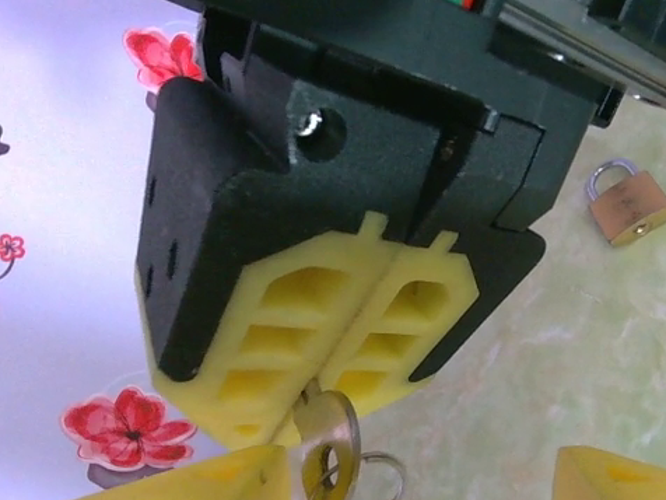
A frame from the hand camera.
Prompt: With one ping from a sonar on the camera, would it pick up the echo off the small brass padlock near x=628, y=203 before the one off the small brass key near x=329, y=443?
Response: no

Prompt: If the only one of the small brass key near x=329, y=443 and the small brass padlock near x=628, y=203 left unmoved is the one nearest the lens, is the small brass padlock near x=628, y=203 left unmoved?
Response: no

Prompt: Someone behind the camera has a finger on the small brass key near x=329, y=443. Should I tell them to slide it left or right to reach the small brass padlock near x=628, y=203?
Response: right

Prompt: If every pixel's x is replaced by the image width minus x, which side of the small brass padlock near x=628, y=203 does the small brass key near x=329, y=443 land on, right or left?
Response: right

